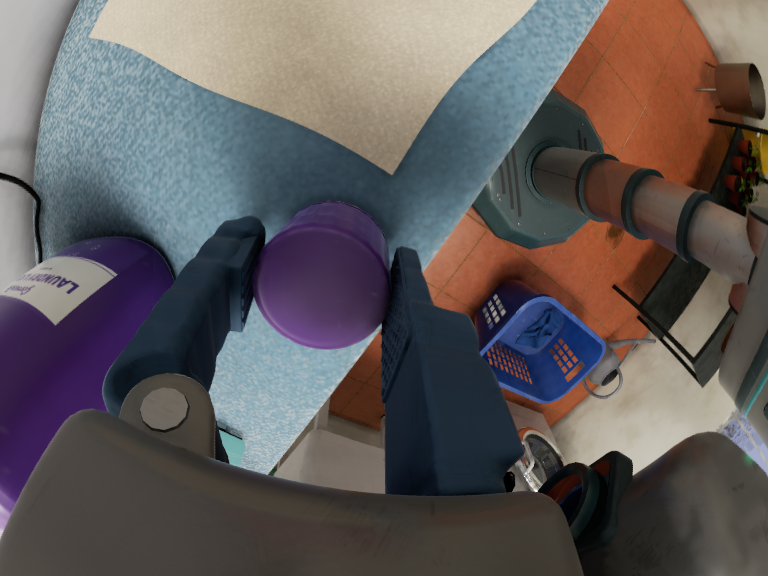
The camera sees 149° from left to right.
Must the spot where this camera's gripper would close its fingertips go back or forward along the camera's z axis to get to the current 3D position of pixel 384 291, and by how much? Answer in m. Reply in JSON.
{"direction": "back", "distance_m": 0.033}

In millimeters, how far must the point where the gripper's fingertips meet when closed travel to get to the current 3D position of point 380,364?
1229

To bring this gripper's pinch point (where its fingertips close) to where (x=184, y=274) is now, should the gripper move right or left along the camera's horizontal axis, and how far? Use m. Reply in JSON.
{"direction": "left", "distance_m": 0.061}

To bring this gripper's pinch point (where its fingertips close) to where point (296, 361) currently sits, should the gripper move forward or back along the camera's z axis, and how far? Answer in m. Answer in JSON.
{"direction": "forward", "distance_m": 0.077}

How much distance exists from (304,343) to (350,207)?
6.5cm

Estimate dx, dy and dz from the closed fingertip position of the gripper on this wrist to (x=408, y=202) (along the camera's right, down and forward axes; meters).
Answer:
(0.012, -0.043, 0.020)

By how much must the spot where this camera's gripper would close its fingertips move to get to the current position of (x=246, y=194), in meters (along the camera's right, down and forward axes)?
(-0.085, -0.050, 0.015)

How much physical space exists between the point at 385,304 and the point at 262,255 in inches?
2.01

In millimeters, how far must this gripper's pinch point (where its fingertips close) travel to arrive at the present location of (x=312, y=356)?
111

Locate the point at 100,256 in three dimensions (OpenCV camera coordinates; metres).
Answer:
(-0.188, -0.021, 0.131)

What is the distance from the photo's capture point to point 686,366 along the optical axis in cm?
83.8

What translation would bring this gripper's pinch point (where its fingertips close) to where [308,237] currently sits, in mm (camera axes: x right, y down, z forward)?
(-28, -11, -43)

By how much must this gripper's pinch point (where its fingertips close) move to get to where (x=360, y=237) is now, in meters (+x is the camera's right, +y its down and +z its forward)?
(-0.010, -0.012, -0.040)

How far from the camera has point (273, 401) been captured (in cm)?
24.6

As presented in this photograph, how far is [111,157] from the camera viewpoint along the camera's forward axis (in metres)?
0.137

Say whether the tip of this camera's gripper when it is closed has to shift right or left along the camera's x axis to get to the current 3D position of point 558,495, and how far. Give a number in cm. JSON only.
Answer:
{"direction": "right", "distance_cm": 3.6}

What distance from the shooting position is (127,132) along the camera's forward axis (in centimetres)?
13.0

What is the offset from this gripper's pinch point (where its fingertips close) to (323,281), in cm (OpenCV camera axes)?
(-2.5, 0.4, -3.5)

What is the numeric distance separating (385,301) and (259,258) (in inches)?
2.02

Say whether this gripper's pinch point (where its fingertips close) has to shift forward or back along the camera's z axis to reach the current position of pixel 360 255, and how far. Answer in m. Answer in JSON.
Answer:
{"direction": "back", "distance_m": 0.039}
